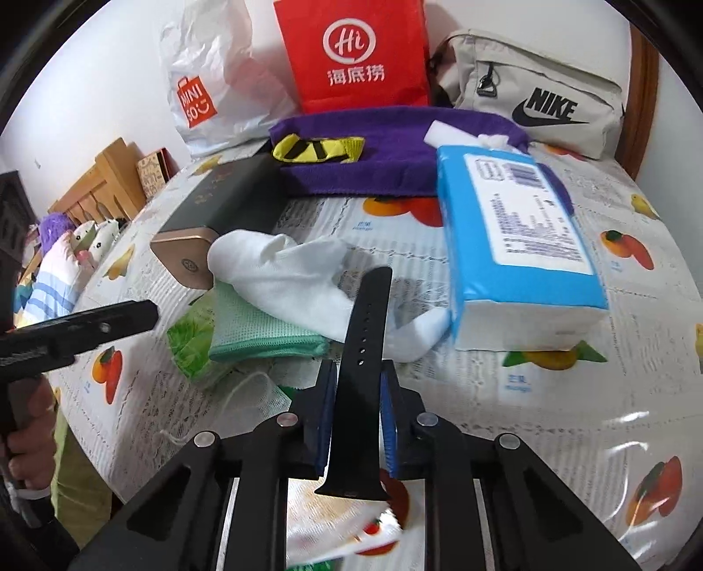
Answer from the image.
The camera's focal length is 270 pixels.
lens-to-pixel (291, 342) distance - 14.0 cm
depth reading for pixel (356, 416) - 10.4 cm
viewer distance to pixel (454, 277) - 14.3 cm
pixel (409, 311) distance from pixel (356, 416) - 8.7 cm
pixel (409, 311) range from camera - 17.4 cm
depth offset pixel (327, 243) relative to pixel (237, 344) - 2.5 cm
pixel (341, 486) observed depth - 8.2 cm
